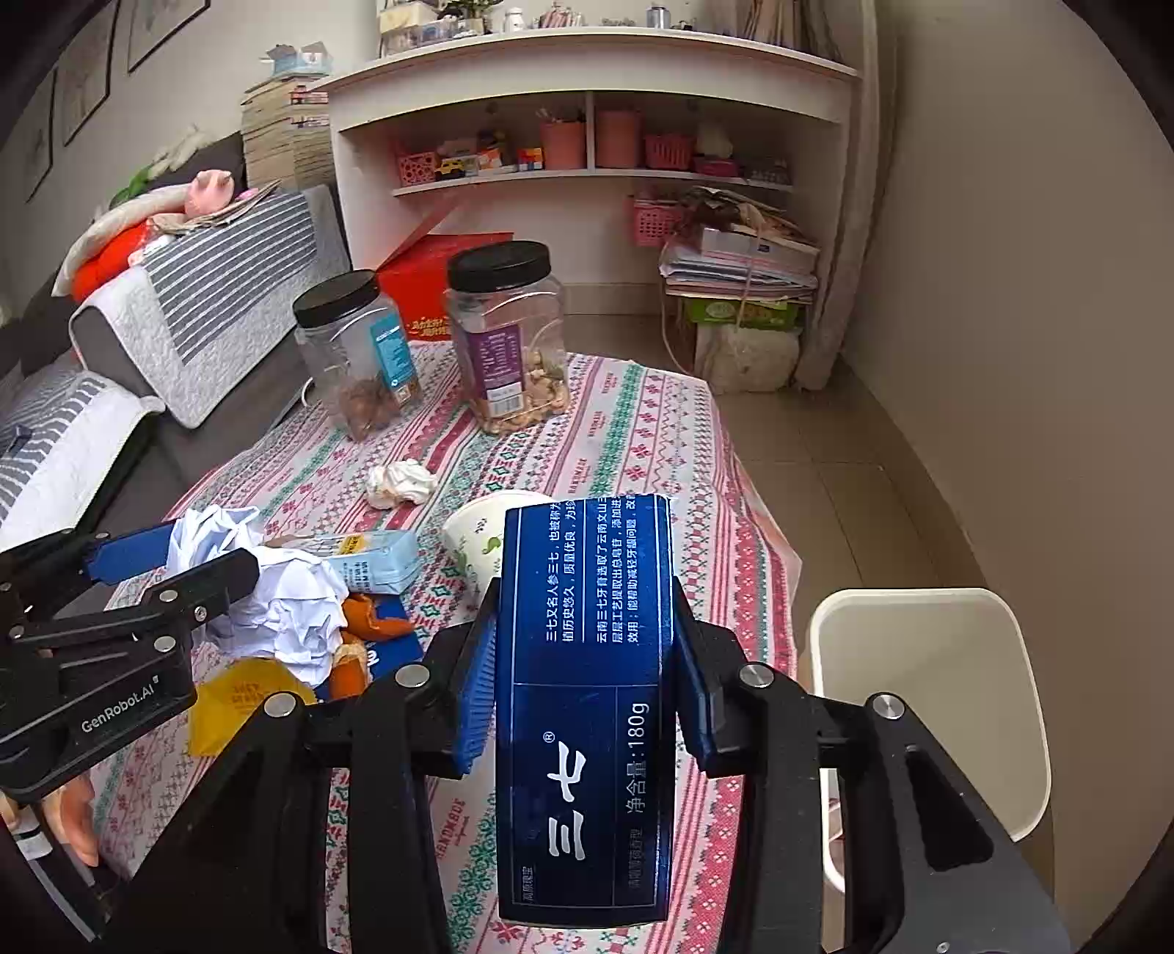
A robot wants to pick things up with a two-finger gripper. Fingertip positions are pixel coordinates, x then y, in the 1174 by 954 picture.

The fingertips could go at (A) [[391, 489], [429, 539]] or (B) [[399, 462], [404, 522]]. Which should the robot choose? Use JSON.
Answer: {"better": "B", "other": "finger_hits_object"}

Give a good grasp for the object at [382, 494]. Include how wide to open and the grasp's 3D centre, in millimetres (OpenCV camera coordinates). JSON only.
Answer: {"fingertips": [[365, 495], [445, 487]], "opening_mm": 77, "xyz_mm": [-159, 10, 369]}

